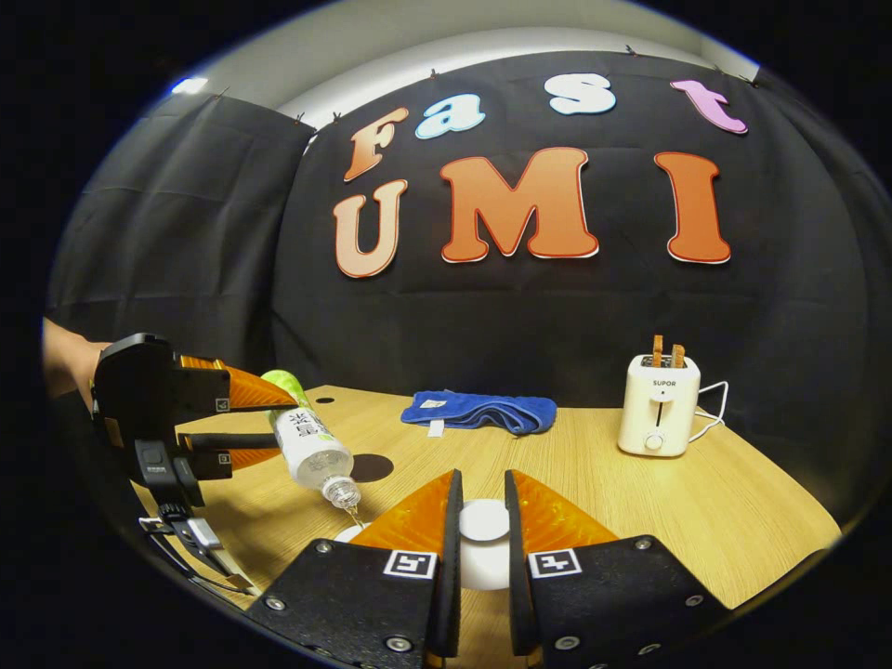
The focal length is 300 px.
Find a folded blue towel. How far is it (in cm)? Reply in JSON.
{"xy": [482, 411], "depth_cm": 54.4}
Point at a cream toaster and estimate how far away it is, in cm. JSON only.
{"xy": [660, 404], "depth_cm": 32.5}
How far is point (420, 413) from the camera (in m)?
0.584
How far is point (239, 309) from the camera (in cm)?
74.3
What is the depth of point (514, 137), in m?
0.513
